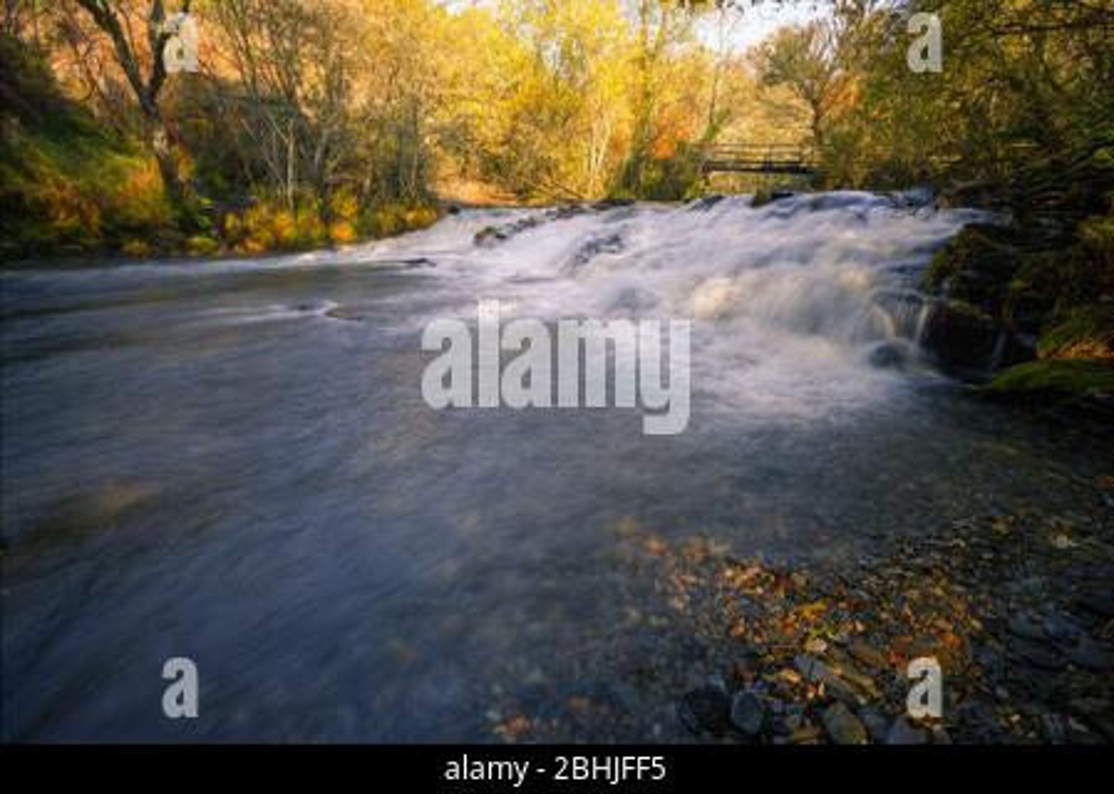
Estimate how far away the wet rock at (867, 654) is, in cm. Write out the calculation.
Opposite edges: (848, 645), (892, 665)
True span ≈ 16.2 cm
Span in pixels = √((892 − 848)² + (665 − 645)²) = 48 px
Focal length ≈ 540 px
Distance from the camera = focal length × true span ÷ span in pixels = 540 × 16.2 ÷ 48 = 182.2 cm
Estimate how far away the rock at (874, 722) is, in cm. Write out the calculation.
Opposite edges: (865, 705), (884, 742)
True span ≈ 12.2 cm
Span in pixels = √((884 − 865)² + (742 − 705)²) = 42 px
Distance from the camera = focal length × true span ÷ span in pixels = 540 × 12.2 ÷ 42 = 156.9 cm
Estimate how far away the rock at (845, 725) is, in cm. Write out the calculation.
Opposite edges: (828, 705), (868, 743)
True span ≈ 16.0 cm
Span in pixels = √((868 − 828)² + (743 − 705)²) = 55 px
Distance from the camera = focal length × true span ÷ span in pixels = 540 × 16.0 ÷ 55 = 157.1 cm
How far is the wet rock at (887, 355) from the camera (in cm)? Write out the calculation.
Opposite edges: (869, 355), (904, 356)
True span ≈ 33.9 cm
Span in pixels = √((904 − 869)² + (356 − 355)²) = 35 px
Distance from the camera = focal length × true span ÷ span in pixels = 540 × 33.9 ÷ 35 = 523.0 cm
